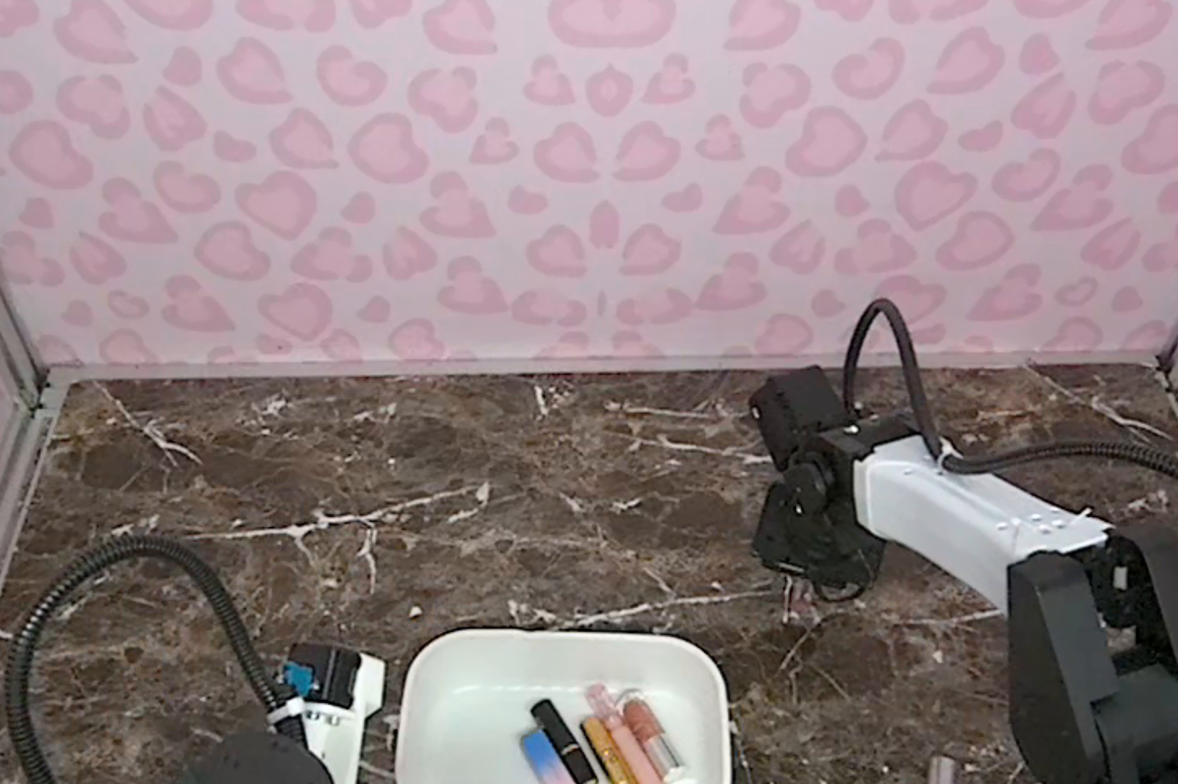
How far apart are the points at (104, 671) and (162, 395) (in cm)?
32.6
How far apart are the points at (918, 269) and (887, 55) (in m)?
0.245
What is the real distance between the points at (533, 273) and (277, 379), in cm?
28.7
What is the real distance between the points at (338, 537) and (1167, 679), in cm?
70.8
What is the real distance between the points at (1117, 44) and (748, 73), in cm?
30.6
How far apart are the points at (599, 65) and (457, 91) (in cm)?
12.4
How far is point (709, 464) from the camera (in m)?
1.157
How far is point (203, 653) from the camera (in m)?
1.035
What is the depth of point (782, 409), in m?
0.913
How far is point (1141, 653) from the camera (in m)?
0.642
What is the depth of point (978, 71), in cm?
103.3
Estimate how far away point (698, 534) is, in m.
1.111
